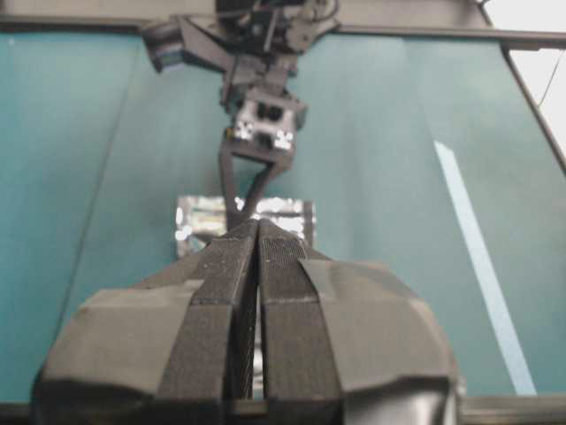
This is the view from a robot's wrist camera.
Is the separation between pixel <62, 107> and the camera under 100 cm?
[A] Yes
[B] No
[A]
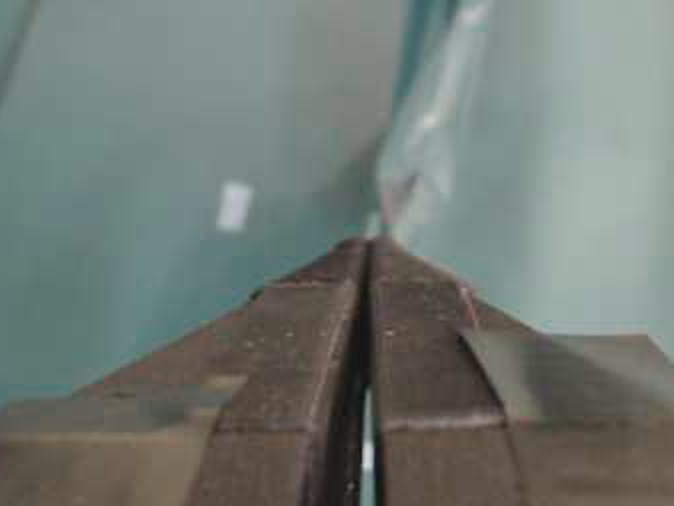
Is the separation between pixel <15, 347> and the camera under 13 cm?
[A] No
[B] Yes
[A]
